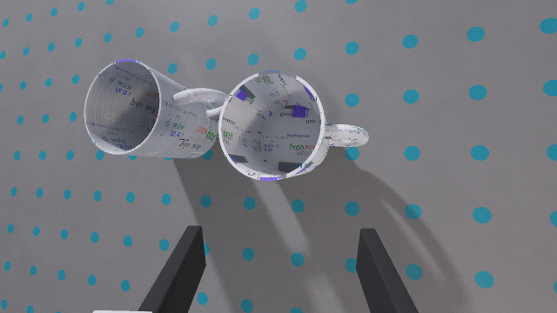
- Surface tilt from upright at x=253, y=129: 3 degrees
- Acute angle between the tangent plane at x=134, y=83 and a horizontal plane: 88 degrees
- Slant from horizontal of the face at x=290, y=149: 0 degrees
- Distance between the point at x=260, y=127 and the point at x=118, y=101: 4.9 in
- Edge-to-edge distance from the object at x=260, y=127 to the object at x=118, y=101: 0.6 in
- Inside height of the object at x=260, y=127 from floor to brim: 2.7 in
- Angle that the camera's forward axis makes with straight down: 17 degrees
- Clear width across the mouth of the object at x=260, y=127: 2.7 in
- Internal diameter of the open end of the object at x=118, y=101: 2.7 in
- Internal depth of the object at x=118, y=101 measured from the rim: 3.2 in
